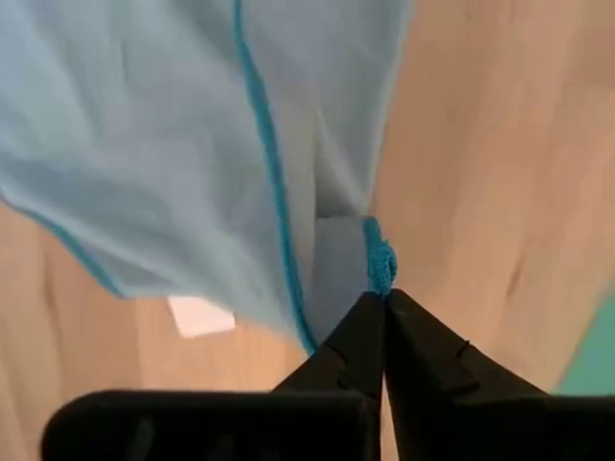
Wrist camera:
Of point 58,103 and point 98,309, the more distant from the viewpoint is point 98,309.
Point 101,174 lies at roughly 23.6 cm from the camera.
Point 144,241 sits 24.2 cm from the camera.
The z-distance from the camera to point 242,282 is 24.9 cm.
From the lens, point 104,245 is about 24.3 cm away.
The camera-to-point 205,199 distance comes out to 23.5 cm.
